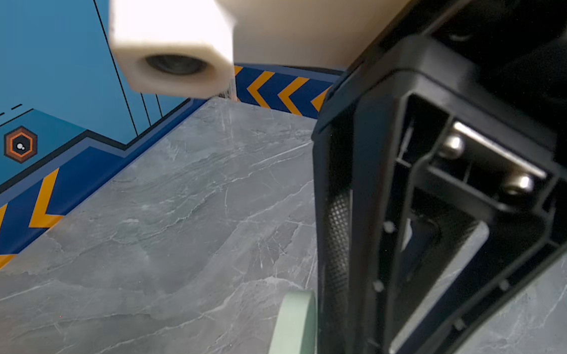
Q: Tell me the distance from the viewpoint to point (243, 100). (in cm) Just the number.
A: 85.4
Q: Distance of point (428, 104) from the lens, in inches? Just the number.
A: 3.3
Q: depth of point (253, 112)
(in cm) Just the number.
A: 73.5
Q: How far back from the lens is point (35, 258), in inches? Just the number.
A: 17.3
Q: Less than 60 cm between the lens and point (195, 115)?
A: No.
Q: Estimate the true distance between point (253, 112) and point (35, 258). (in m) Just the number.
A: 0.464
